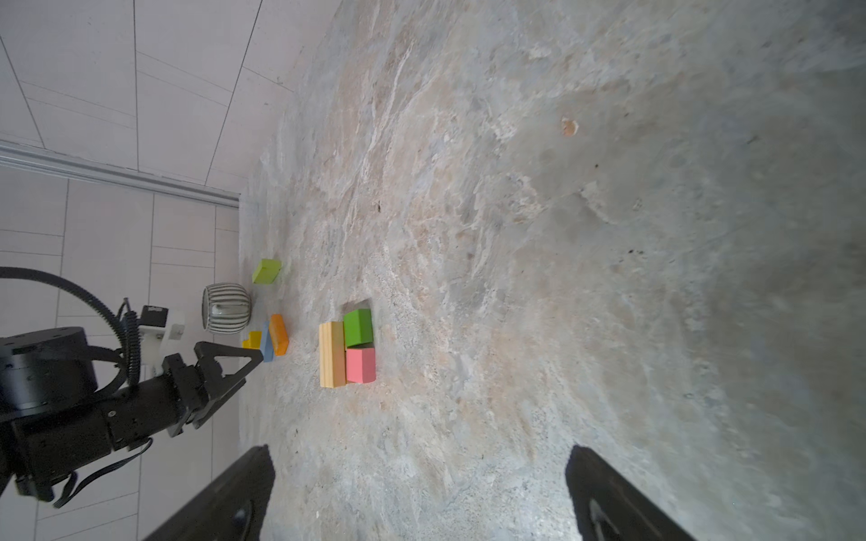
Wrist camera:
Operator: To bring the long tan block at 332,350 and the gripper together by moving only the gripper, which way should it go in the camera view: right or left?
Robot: Left.
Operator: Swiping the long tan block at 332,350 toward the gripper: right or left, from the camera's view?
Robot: Right.
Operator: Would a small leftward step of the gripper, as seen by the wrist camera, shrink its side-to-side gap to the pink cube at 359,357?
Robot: Yes.
